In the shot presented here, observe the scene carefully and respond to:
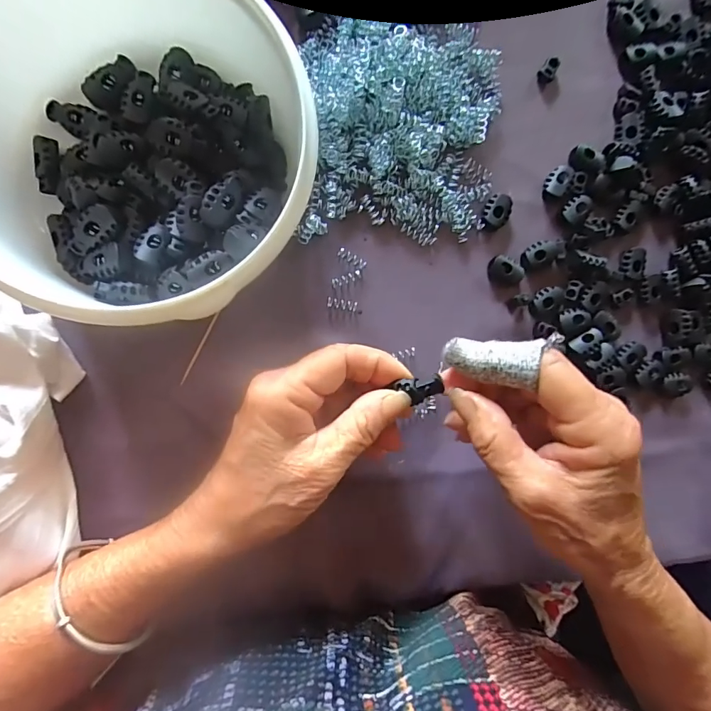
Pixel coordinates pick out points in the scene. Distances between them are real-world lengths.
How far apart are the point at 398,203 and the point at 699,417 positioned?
25.7 cm

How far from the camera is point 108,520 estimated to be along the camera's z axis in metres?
0.250

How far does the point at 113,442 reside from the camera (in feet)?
0.831

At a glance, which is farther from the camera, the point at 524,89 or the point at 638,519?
the point at 524,89

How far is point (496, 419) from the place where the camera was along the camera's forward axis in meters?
0.204

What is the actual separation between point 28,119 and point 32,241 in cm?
6.5

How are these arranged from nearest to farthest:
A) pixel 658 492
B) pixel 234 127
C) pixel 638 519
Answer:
1. pixel 638 519
2. pixel 234 127
3. pixel 658 492

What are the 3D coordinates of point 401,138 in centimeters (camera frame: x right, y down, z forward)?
(2.7, -12.9, 26.1)

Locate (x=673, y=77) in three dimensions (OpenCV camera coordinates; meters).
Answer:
(0.210, -0.184, 0.291)

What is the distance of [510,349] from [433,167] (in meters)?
0.133

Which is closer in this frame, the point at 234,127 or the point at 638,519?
the point at 638,519

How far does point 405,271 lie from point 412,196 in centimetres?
4.5

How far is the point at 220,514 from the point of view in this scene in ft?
0.652

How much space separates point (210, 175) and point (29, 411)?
149 mm

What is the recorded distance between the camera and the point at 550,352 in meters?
0.194

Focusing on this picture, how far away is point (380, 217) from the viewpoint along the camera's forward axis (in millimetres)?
271

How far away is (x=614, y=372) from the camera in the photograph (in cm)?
29.1

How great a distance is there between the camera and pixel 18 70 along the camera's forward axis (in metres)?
0.216

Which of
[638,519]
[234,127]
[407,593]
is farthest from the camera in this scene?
[407,593]

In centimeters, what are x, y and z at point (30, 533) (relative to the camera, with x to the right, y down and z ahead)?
(-16.9, 9.3, 22.9)

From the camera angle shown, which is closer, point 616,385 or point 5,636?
point 5,636

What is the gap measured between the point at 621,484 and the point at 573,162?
209mm

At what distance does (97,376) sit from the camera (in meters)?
0.251
